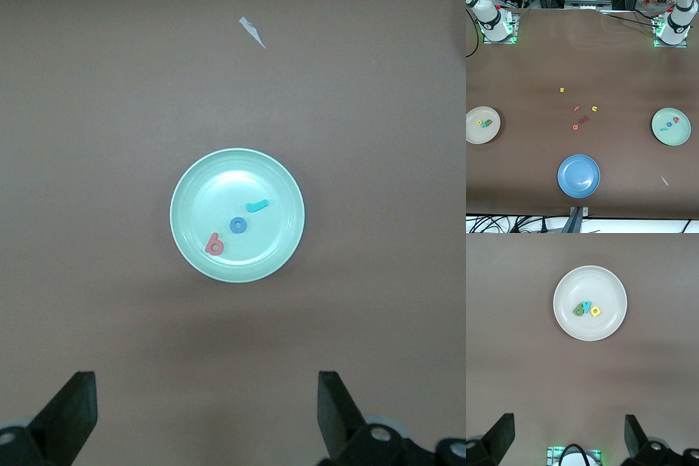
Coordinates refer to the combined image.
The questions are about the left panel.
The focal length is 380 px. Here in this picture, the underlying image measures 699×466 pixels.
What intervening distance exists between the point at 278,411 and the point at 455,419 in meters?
0.29

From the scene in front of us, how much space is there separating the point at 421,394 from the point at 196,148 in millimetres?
536

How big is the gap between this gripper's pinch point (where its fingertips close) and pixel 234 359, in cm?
46.4

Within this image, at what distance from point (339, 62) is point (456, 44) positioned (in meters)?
0.17

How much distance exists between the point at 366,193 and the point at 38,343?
1.879 ft

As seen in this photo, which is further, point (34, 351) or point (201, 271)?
point (34, 351)

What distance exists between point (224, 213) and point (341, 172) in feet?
0.61

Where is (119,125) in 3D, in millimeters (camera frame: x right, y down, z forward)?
(-169, -160, 561)

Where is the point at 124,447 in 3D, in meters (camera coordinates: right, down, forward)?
(-0.183, 0.362, 0.626)

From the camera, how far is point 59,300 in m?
0.60

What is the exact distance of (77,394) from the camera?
130 millimetres

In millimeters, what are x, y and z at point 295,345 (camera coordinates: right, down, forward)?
(101, 180, 602)

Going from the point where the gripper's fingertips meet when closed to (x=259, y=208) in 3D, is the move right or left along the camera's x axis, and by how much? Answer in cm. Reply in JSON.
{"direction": "right", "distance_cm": 5.1}

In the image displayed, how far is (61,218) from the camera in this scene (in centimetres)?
57.9

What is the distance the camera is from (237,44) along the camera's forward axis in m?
0.55

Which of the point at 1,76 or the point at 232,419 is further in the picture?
the point at 232,419

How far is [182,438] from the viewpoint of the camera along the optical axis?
62.3 cm

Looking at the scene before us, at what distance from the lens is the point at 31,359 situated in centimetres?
60.8

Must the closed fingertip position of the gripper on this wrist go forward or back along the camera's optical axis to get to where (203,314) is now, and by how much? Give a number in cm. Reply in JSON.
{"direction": "forward", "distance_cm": 43.3}

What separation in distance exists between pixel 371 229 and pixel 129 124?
0.40m

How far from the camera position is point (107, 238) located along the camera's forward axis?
583 millimetres

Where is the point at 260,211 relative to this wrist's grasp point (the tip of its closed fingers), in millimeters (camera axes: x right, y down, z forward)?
(53, -96, 408)

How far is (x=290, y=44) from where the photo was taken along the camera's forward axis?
545 mm

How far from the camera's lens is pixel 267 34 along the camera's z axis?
1.785 feet
